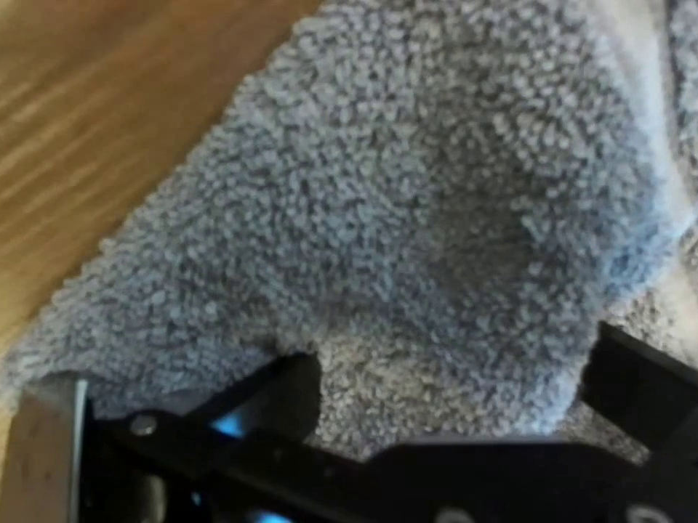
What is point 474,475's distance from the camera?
3.26 inches

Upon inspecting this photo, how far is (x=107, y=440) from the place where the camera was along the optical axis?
0.322 feet

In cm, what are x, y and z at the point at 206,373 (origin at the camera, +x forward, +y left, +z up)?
(13.2, 3.6, -2.8)

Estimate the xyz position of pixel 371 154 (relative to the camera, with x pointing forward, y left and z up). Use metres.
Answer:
(0.119, -0.005, 0.024)

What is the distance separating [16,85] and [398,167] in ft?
0.259

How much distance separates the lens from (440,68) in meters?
0.116

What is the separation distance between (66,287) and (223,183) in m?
0.043

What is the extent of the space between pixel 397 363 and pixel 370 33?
83 mm

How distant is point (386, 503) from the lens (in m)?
0.077

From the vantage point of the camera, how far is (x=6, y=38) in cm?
9.6

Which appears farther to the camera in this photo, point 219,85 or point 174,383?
point 174,383

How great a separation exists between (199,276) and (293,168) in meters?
0.033

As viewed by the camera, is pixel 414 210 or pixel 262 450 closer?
pixel 262 450

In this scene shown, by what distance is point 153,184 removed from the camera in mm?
114

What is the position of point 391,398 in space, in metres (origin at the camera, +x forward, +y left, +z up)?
(0.147, -0.012, -0.038)

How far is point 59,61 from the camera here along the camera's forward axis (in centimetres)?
10.0

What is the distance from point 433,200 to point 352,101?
0.031m

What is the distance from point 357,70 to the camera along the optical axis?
4.46 inches

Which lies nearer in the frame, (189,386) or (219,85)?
(219,85)

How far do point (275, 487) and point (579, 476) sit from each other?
0.047 m

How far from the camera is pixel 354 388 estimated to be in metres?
0.145
